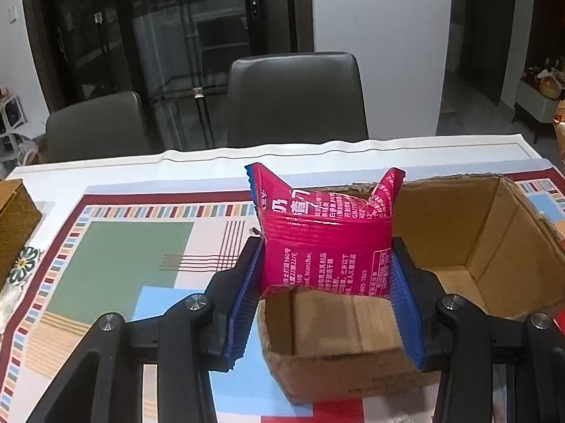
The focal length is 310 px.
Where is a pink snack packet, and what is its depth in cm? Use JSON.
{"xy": [323, 240], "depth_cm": 9.5}
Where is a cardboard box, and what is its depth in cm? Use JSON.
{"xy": [476, 231], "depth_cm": 31.1}
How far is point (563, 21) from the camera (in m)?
1.71
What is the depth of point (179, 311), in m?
0.07
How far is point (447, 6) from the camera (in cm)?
111.6
